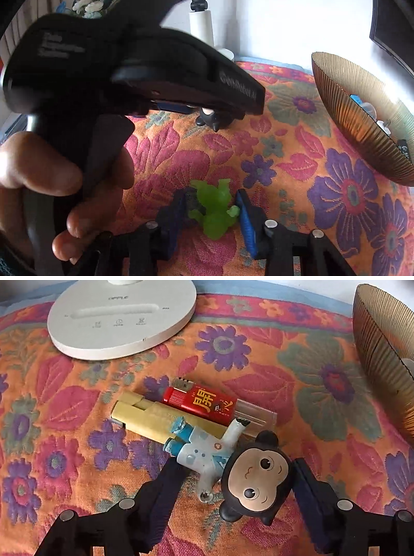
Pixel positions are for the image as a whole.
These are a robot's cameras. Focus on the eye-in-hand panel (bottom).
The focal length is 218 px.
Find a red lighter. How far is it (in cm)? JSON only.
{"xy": [213, 405], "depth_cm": 13.9}
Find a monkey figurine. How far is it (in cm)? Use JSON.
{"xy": [237, 470], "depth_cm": 9.8}
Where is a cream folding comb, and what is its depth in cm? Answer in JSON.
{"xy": [152, 417], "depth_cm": 12.3}
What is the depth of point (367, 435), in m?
0.170
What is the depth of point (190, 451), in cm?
10.4
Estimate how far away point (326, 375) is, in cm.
19.8
